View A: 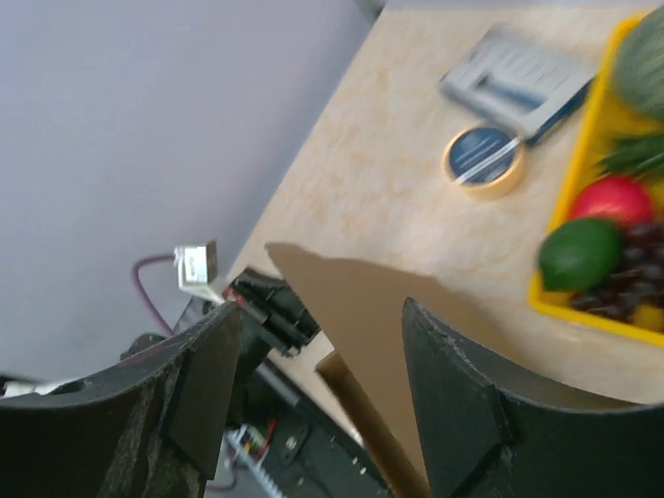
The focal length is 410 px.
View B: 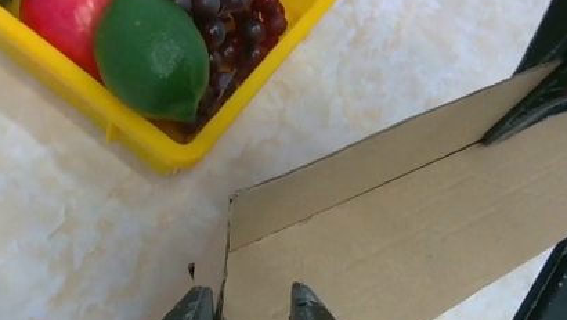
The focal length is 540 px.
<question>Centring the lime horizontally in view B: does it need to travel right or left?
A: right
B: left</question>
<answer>A</answer>
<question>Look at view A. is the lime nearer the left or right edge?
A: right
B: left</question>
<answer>A</answer>
